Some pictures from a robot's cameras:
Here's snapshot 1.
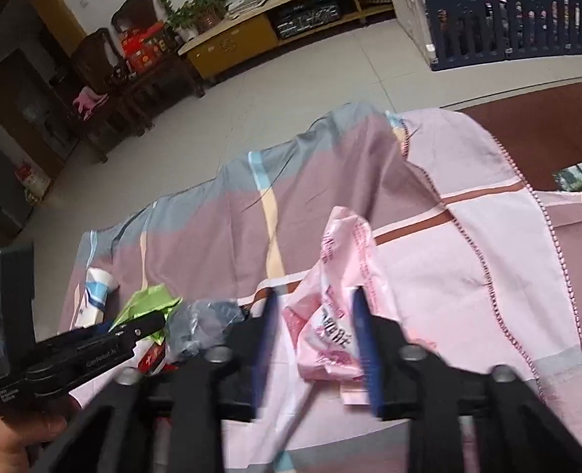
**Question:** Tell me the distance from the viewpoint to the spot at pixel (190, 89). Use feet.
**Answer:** 7.3

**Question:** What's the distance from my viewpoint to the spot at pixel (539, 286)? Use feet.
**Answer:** 0.6

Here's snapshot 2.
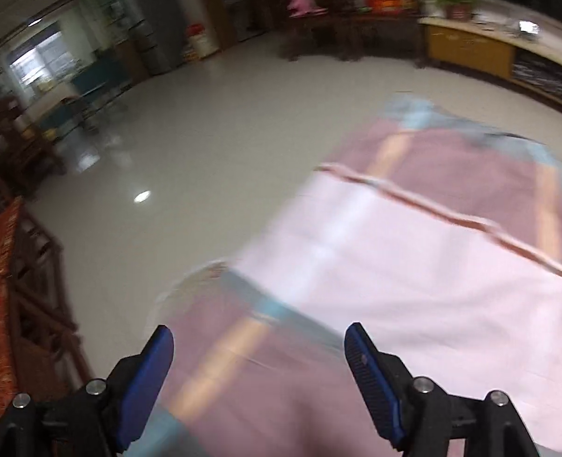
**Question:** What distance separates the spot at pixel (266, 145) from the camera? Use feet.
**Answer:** 4.4

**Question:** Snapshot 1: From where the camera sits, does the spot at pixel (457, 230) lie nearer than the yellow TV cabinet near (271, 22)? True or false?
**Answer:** True.

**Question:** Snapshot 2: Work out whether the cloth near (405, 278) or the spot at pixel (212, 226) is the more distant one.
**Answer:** spot at pixel (212, 226)

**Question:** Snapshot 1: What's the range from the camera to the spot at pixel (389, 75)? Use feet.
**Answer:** 4.0

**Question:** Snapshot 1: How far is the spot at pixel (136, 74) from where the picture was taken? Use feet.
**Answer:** 6.1

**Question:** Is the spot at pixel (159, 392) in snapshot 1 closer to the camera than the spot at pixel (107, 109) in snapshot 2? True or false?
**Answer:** True.

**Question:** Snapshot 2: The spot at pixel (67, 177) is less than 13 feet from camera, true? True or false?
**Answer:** True.

